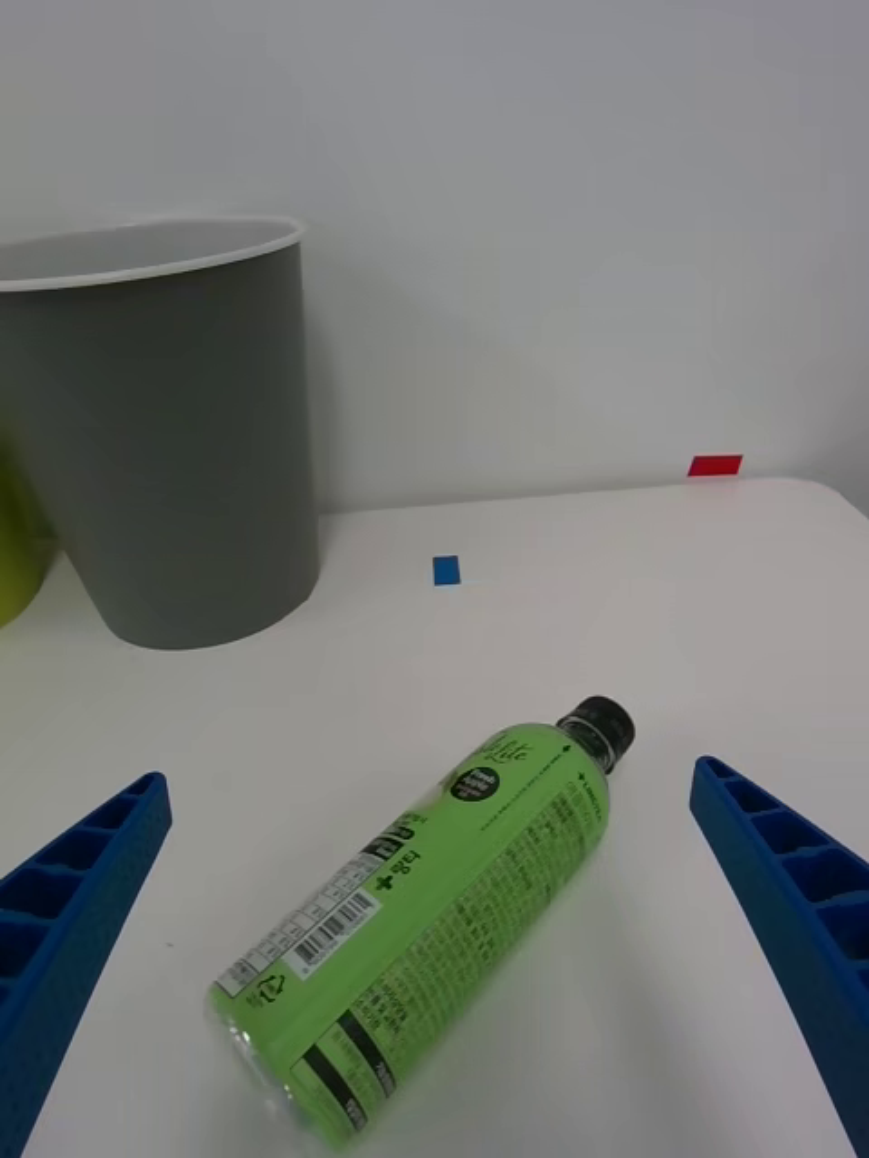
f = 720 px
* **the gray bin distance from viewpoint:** 378 mm.
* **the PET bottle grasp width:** 61 mm.
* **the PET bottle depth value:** 239 mm.
